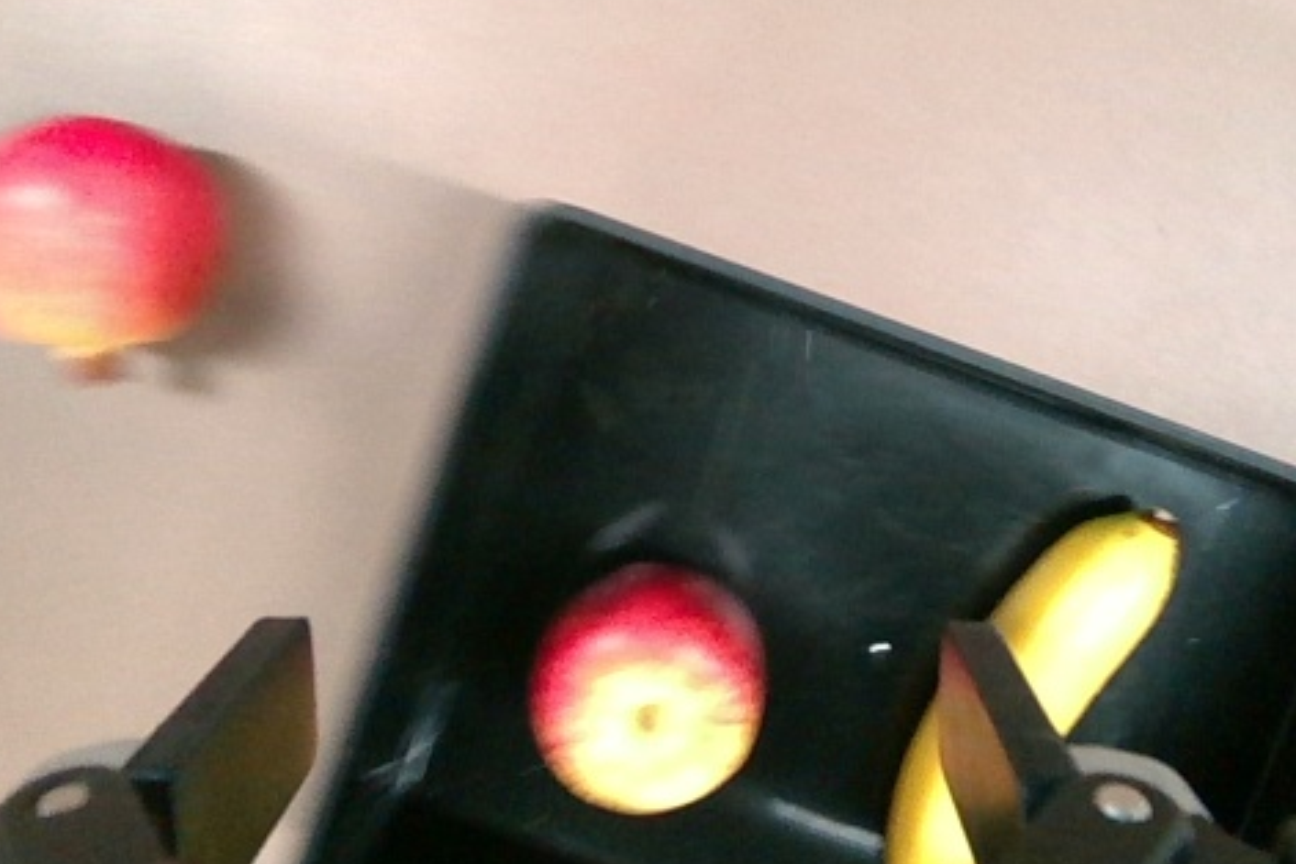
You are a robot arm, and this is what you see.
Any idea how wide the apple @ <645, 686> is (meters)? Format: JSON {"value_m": 0.076}
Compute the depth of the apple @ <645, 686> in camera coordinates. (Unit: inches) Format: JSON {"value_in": 12.8}
